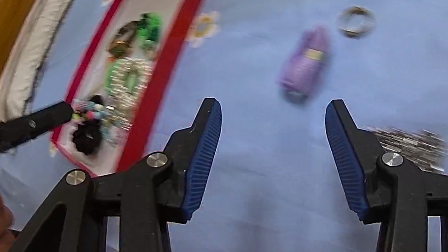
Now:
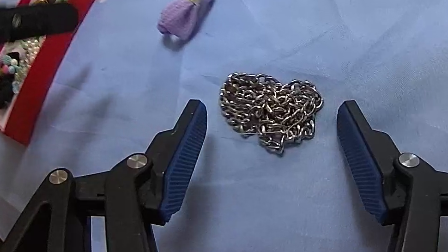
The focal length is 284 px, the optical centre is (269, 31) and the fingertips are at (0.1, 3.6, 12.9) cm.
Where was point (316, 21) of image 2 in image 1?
[432, 73]
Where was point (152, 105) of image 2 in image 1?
[283, 160]
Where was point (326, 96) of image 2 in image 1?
out of view
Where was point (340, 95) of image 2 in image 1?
out of view
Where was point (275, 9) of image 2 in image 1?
[393, 62]
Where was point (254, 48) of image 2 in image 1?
[379, 102]
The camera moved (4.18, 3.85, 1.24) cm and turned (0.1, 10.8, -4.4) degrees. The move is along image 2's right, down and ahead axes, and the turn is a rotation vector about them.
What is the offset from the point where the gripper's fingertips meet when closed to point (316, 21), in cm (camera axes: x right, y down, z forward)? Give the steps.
Same point in image 1: (432, 73)
Lens distortion: too large to triangulate
Depth ≈ 15.6 cm
Right of the camera = (x - centre x) × depth / focal length = (316 - 269) × 15.6 / 284 = 2.6 cm
Down from the camera = (y - centre y) × depth / focal length = (21 - 31) × 15.6 / 284 = -0.5 cm
Offset = (right, down, depth) - fingertips = (2.6, -0.5, 15.6) - (0.1, 3.6, 12.9) = (2.5, -4.1, 2.7) cm
Between the fingers? no
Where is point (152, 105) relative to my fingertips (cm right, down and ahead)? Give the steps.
Same point in image 1: (283, 160)
Lens distortion: too large to triangulate
Depth ≈ 15.7 cm
Right of the camera ≈ -7.1 cm
Down from the camera ≈ 4.4 cm
Offset = (right, down, depth) - fingertips = (-7.1, 4.4, 15.7) - (0.1, 3.6, 12.9) = (-7.2, 0.8, 2.8) cm
Between the fingers? no
